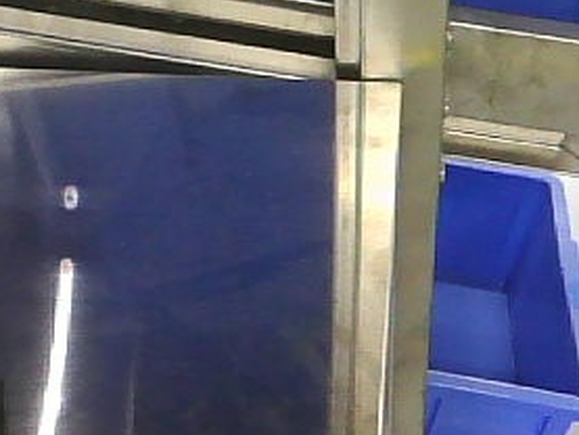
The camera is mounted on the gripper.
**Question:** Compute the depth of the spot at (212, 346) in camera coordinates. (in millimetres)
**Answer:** The depth is 441mm.

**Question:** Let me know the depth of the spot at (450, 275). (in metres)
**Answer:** 1.296m, roughly.

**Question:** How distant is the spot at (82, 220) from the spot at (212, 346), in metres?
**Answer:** I'd say 0.111m.

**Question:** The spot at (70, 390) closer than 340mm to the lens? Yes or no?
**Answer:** no

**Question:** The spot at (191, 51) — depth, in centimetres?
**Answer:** That's 62.6cm.

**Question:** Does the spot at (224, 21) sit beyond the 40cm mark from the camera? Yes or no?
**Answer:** yes

